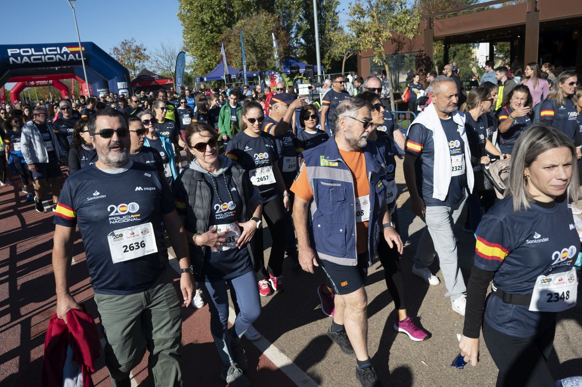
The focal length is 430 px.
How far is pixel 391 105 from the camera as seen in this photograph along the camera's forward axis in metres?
16.6

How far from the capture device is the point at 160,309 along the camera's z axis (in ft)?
9.65

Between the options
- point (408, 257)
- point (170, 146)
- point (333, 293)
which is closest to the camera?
point (333, 293)

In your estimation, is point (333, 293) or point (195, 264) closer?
point (195, 264)

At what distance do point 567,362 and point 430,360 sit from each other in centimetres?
100

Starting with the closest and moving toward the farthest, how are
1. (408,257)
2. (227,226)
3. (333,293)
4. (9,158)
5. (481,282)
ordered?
(481,282), (227,226), (333,293), (408,257), (9,158)

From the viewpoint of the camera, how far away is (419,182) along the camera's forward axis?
4.22m

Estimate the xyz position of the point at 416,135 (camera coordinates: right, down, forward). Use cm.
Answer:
(118, -54, 403)

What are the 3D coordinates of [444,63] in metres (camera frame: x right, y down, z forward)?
(8.92, -7.54, 24.88)

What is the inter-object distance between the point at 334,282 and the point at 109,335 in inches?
61.9

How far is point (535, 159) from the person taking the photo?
220cm

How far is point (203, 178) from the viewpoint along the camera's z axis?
323 cm

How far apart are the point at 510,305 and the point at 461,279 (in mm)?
1900

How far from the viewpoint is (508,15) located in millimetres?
17643

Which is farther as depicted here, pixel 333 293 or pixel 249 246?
pixel 333 293

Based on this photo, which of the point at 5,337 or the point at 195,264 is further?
the point at 5,337

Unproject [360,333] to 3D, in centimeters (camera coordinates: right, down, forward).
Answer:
(50, 102, 315)

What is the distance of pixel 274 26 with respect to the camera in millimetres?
33912

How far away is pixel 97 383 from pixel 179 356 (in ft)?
4.16

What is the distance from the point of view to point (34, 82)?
4087 cm

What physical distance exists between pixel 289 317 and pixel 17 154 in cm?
912

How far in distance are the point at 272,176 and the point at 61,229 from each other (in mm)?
2474

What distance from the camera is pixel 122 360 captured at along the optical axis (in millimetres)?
2858
